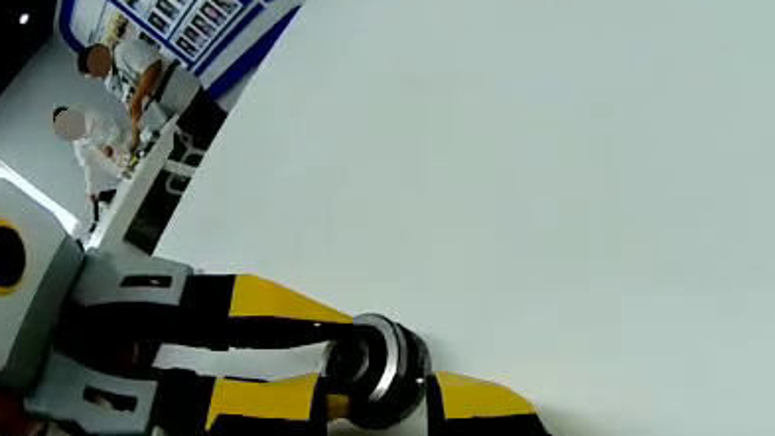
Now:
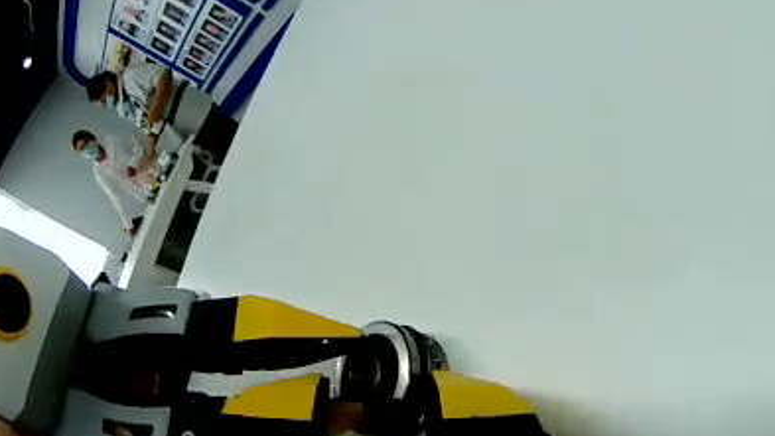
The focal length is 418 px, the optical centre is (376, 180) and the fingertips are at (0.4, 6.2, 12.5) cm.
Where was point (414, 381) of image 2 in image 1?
[401, 373]
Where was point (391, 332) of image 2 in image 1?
[382, 325]
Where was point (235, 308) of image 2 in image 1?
[232, 285]
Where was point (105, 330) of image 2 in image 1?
[94, 295]
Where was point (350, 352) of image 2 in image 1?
[338, 338]
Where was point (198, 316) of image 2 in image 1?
[192, 290]
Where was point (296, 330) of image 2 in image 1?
[291, 312]
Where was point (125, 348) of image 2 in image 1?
[113, 314]
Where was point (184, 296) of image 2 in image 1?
[179, 269]
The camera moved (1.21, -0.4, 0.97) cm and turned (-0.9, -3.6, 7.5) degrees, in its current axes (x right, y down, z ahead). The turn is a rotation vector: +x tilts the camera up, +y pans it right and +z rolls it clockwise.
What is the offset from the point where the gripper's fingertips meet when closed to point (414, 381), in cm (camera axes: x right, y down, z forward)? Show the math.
Match in image 1: (401, 373)
Lens distortion: significant, but it mostly cancels in the depth
Without the rotation = (401, 373) rotated by (0.9, 3.6, -7.5) degrees = (452, 360)
Shift in x = 452 - 414 = 38 px
Pixels from centre = 452 - 376 = 76 px
Depth = (focal length × move right - pixels from centre × move ahead) / shift = (418 × 1.21 - 76 × 0.97) / 38 = (505.78 - 73.72) / 38 = 432.06 / 38 = 11.4 cm
Right of the camera ≈ 1.1 cm
Down from the camera ≈ 6.0 cm
From the fingertips = (right, down, depth) - fingertips = (1.1, 6.0, 11.4) - (0.4, 6.2, 12.5) = (0.7, -0.2, -1.1) cm
Between the fingers? yes
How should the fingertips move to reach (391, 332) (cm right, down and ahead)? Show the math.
Match in image 1: (382, 325)
Lens distortion: small
Without the rotation = (382, 325) rotated by (0.9, 3.6, -7.5) degrees = (427, 315)
Shift in x = 427 - 391 = 36 px
Pixels from centre = 427 - 376 = 51 px
Depth = (focal length × move right - pixels from centre × move ahead) / shift = (418 × 1.21 - 51 × 0.97) / 36 = (505.78 - 49.47) / 36 = 456.31 / 36 = 12.7 cm
Right of the camera ≈ 0.5 cm
Down from the camera ≈ 4.9 cm
From the fingertips = (right, down, depth) - fingertips = (0.5, 4.9, 12.7) - (0.4, 6.2, 12.5) = (0.1, -1.3, 0.2) cm
Between the fingers? maybe
